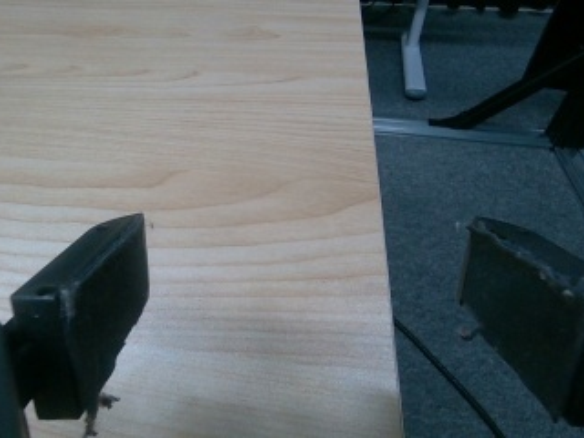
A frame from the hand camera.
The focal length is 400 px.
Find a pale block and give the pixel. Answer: I can't tell, because I don't see any pale block.
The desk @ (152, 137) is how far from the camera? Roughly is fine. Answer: 20 cm
